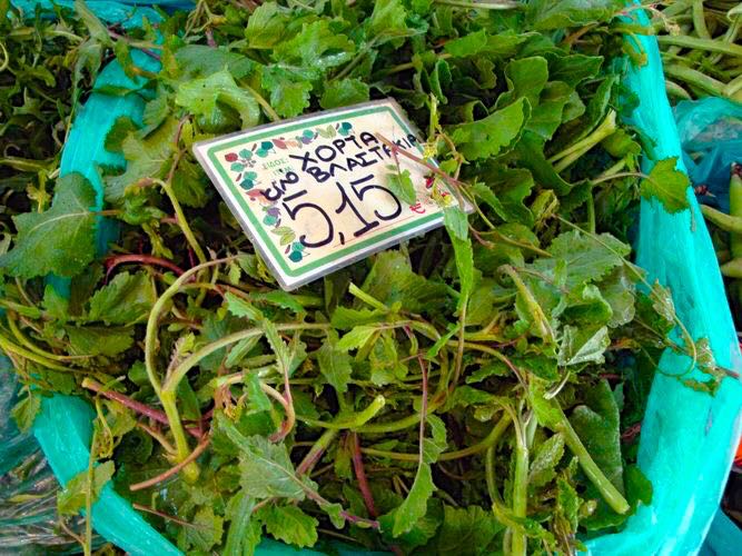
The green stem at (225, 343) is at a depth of 56 centimeters.
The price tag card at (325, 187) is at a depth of 63 centimeters.
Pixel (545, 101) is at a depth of 68 centimeters.
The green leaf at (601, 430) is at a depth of 63 centimeters.
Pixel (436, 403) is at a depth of 61 centimeters.
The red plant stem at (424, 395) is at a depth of 58 centimeters.
